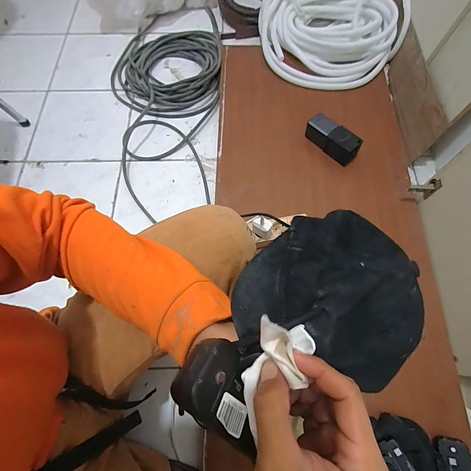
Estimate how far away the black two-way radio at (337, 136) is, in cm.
69.4
